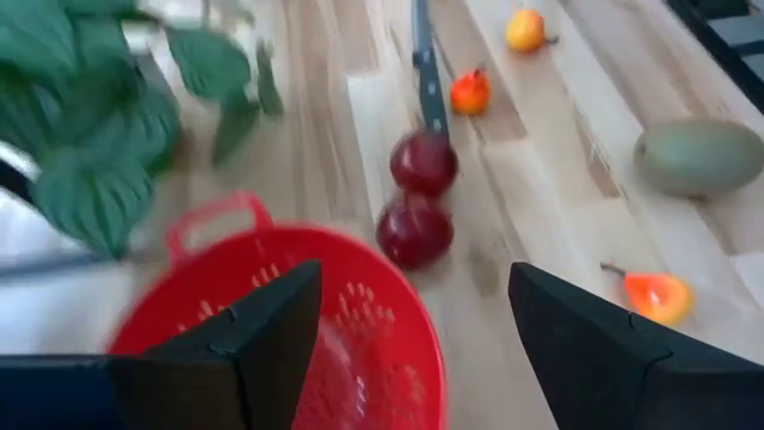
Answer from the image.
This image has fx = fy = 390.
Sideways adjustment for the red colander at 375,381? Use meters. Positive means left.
0.015
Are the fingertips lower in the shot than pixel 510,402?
no
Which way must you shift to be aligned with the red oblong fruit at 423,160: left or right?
right
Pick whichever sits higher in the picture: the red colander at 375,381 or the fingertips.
the fingertips
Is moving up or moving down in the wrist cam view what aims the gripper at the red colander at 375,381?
down
